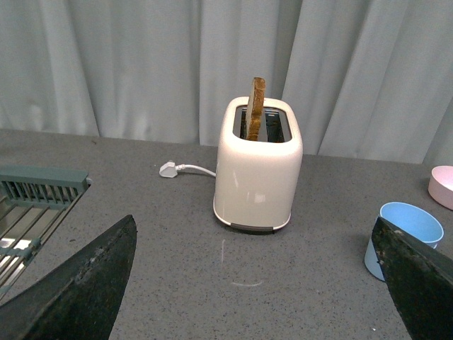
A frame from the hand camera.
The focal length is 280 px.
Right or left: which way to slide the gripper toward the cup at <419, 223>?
right
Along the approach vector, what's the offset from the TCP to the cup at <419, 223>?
~24.3cm
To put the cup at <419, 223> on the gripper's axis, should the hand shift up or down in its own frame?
down
